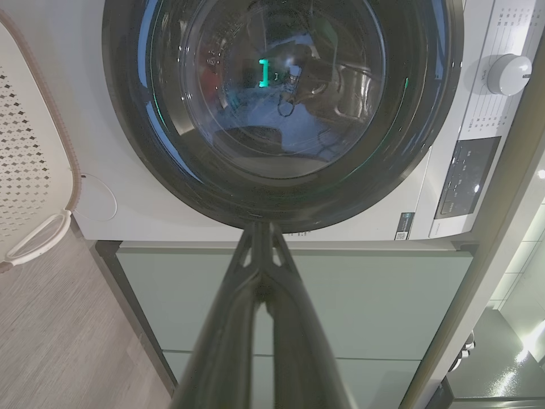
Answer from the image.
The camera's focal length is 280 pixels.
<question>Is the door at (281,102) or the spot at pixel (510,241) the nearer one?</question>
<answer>the door at (281,102)</answer>
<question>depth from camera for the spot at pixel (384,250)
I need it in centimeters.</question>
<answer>~58.5 centimeters</answer>
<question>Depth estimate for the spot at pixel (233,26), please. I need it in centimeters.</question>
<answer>~39.0 centimeters</answer>
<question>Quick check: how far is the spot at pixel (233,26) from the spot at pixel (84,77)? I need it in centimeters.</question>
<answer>~24.8 centimeters</answer>
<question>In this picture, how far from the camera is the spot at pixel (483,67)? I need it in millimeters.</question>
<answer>~388 millimeters</answer>
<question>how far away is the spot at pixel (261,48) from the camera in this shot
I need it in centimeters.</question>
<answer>~40.4 centimeters</answer>
